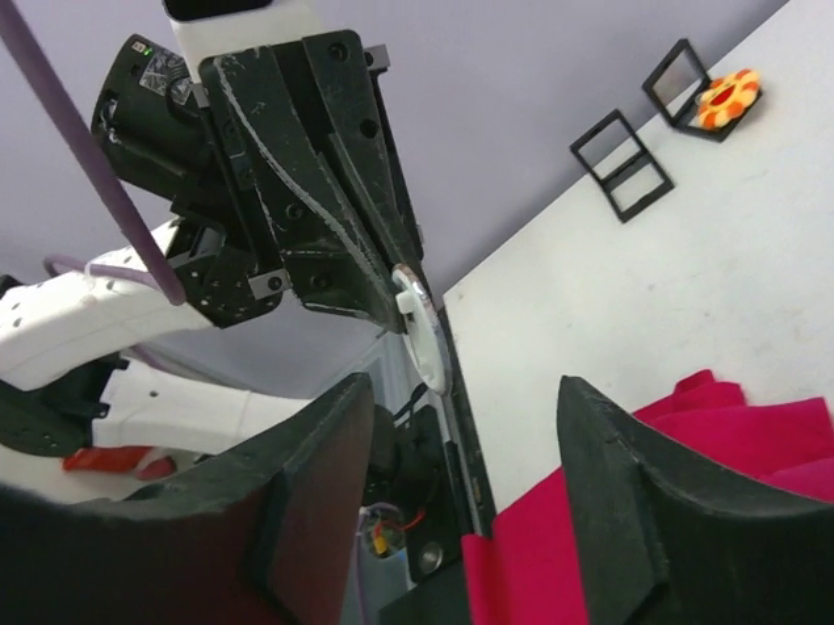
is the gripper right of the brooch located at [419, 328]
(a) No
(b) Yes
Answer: (b) Yes
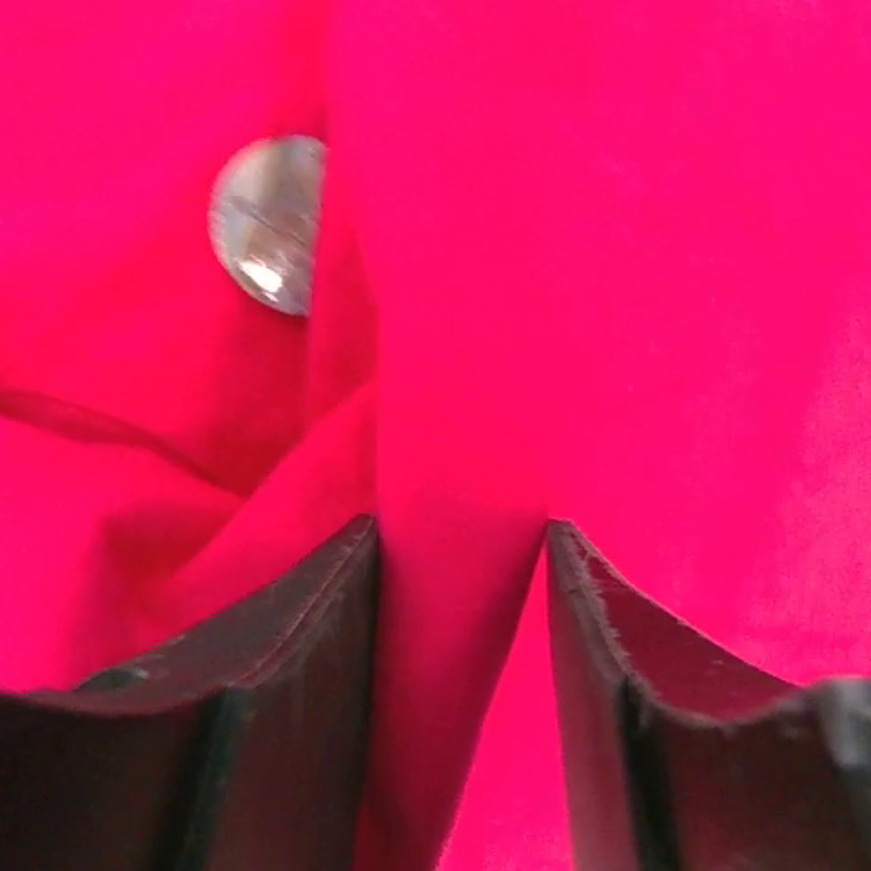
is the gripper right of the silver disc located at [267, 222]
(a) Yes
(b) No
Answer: (a) Yes
